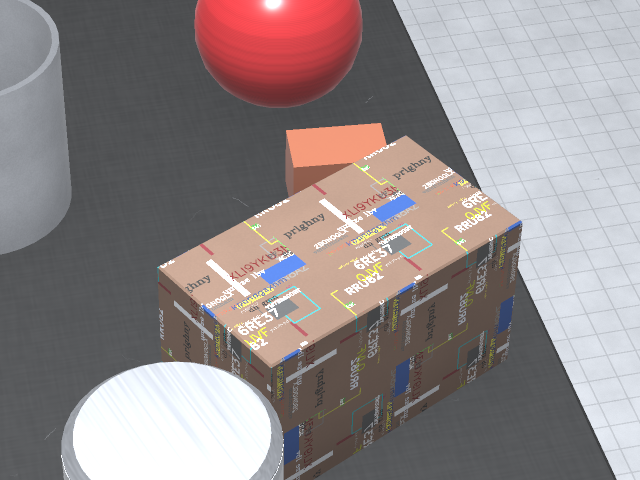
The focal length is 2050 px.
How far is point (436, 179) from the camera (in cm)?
82.8
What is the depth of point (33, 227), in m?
0.906
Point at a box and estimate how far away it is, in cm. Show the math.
Pixel: (351, 301)
Endpoints: (285, 199), (418, 413)
Size in the image = √((418 − 285)² + (413 − 199)²) = 252 px
True size ≈ 10.4 cm
Depth = focal length × true size / size in the image = 2050 × 10.4 / 252 = 84.6 cm
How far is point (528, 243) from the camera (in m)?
2.093
